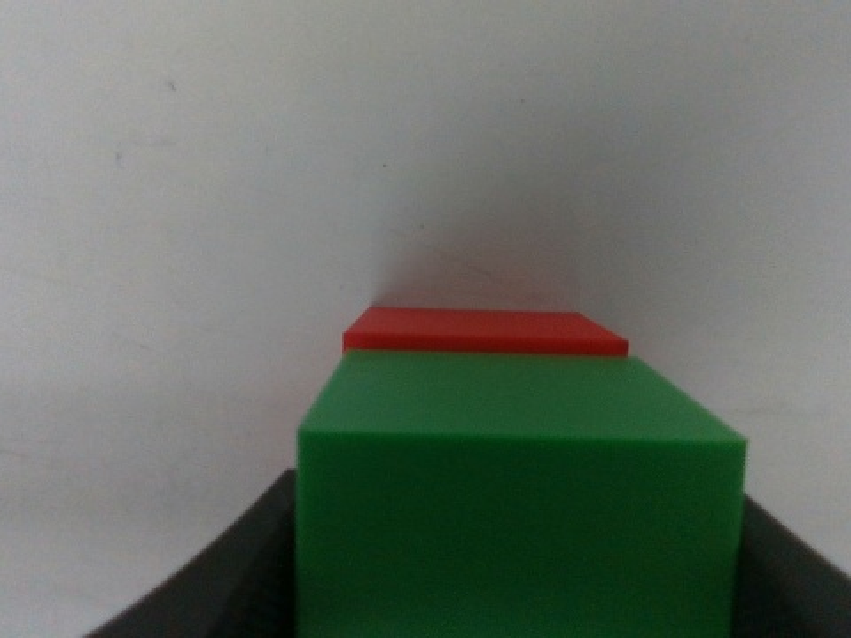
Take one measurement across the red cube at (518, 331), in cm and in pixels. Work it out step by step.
True span ~ 5.8 cm
Edge pixels: (348, 329), (616, 333)
Span in pixels = sqrt((616 - 348)**2 + (333 - 329)**2) = 268 px
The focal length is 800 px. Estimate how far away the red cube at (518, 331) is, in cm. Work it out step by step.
Depth = focal length * true span / span in pixels = 800 * 5.8 / 268 = 17.3 cm
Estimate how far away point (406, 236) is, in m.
0.182
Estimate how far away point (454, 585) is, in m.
0.107
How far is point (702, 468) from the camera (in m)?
0.105
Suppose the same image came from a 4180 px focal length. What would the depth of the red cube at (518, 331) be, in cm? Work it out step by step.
Depth = focal length * true span / span in pixels = 4180 * 5.8 / 268 = 90.5 cm
